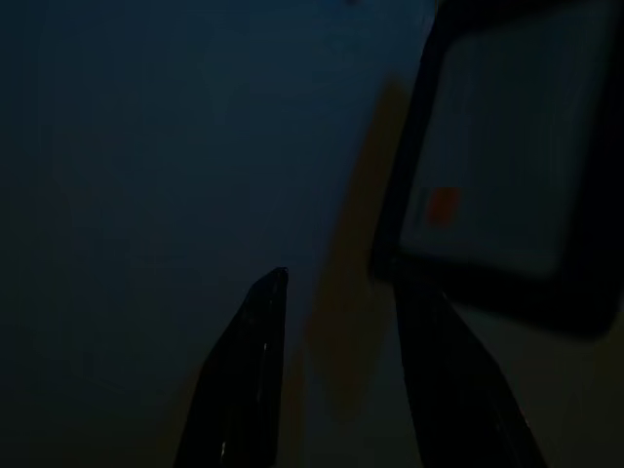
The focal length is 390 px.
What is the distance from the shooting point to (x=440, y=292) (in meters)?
0.087

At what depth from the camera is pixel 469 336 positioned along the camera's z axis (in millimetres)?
77

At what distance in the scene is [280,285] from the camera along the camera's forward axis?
10.0cm
